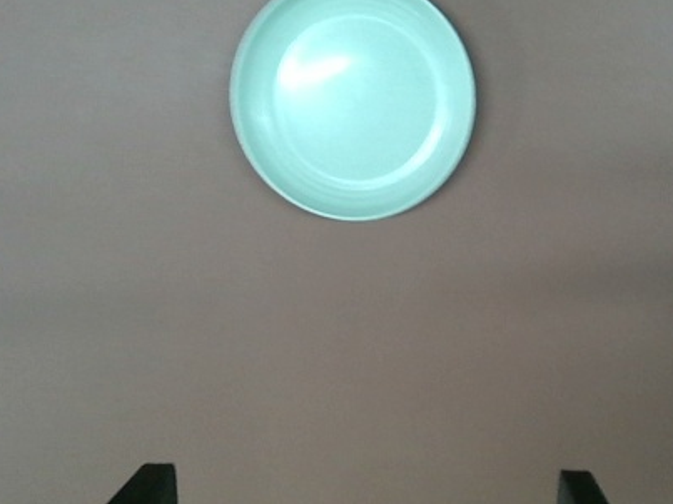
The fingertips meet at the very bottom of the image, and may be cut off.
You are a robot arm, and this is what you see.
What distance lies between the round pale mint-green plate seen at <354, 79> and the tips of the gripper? 17 inches away.
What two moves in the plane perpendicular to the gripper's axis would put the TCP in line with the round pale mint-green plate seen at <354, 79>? You'd move 1 inch left and 7 inches up.
